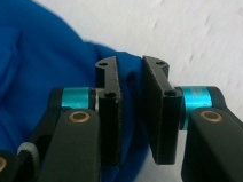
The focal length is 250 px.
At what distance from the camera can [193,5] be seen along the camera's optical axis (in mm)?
146

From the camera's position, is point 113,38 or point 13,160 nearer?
point 13,160

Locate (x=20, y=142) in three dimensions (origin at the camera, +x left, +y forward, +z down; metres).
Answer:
(0.044, 0.105, 0.022)

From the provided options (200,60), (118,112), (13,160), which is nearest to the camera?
(13,160)

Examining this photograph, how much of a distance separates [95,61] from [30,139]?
60 millimetres

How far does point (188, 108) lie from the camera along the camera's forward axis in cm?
8.3

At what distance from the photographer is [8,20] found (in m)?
0.136

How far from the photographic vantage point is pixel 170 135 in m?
0.085

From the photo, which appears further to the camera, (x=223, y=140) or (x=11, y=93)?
(x=11, y=93)

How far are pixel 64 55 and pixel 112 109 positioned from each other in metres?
0.054

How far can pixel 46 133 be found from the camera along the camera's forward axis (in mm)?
72

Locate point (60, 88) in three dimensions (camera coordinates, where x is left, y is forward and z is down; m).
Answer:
(0.022, 0.089, -0.001)

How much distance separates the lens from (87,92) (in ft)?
0.288

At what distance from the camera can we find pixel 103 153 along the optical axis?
0.286 ft

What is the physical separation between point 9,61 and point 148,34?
2.95 inches

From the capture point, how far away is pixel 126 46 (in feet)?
0.444

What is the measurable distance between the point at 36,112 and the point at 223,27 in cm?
10.9

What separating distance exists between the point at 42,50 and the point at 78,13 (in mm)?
36

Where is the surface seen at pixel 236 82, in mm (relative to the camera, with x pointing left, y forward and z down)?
(-55, 123, -4)

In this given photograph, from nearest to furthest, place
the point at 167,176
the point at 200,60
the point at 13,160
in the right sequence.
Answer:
1. the point at 13,160
2. the point at 167,176
3. the point at 200,60

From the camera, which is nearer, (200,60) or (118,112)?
(118,112)

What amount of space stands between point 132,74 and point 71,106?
0.037 metres

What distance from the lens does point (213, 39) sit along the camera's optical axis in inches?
5.32
